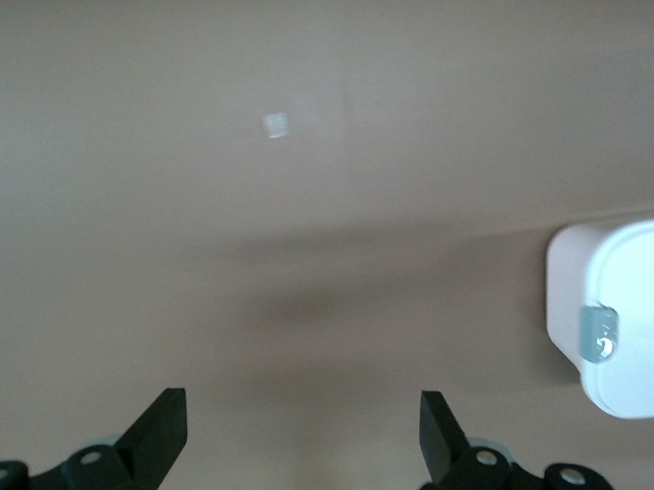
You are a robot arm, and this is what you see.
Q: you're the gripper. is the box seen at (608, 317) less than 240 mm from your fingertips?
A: no
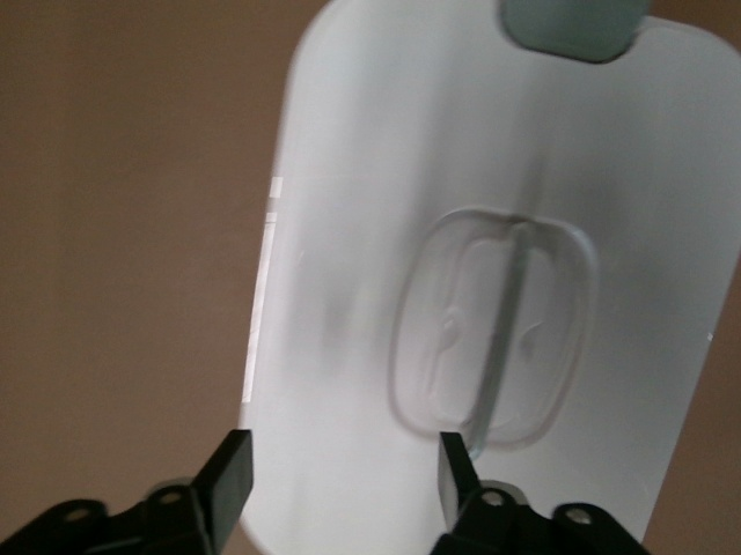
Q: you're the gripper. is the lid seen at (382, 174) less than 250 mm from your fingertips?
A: yes
